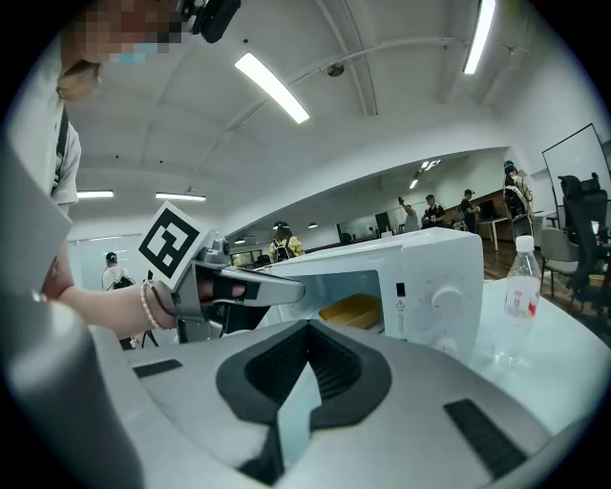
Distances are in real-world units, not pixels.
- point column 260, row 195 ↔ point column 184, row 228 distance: 387 cm
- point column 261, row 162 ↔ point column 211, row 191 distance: 194 cm
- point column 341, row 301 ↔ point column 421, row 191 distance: 609 cm
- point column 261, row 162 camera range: 343 cm
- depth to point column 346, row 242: 249 cm
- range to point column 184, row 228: 11 cm
